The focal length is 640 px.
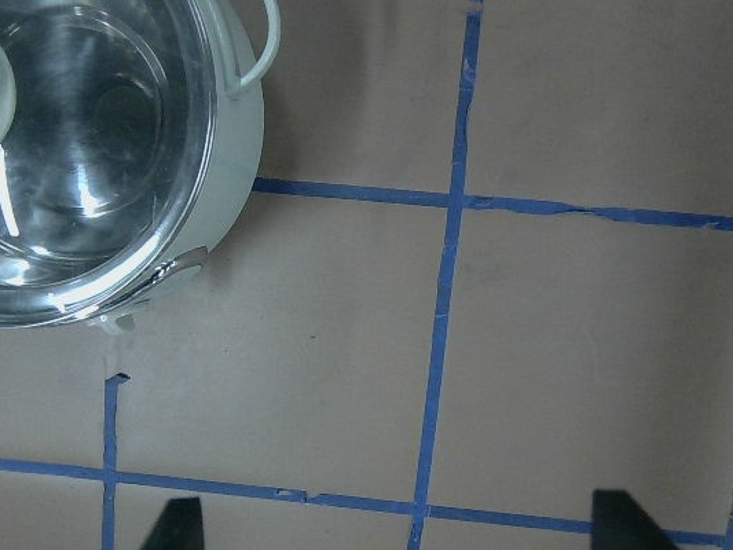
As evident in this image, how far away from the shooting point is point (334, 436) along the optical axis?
0.489 m

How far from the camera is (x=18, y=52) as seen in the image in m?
0.407

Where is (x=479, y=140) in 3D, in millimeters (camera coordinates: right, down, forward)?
(78, -94, 450)

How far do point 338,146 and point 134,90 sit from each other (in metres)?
0.141

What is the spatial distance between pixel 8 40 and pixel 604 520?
17.21 inches

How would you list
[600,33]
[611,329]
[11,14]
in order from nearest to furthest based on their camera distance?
[11,14] < [600,33] < [611,329]

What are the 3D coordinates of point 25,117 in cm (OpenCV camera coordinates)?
(-22.5, -10.4, 41.4)

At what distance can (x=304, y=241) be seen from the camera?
1.524 ft

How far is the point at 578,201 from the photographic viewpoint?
45.4 centimetres

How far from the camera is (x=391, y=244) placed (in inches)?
18.24

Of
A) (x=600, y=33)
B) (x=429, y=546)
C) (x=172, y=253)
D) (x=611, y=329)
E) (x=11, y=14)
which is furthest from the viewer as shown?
(x=429, y=546)

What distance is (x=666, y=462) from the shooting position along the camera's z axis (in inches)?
19.04

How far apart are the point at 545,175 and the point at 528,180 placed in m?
0.012

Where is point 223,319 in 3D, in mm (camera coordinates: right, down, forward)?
(-107, 34, 476)

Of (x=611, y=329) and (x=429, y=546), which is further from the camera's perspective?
(x=429, y=546)

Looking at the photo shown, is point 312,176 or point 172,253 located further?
point 312,176

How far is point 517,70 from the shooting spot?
441 millimetres

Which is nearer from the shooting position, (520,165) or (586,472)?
(520,165)

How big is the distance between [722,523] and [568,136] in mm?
315

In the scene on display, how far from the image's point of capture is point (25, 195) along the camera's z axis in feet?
1.373

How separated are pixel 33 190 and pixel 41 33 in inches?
3.97

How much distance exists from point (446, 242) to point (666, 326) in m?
0.169

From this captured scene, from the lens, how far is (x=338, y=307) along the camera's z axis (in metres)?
0.472
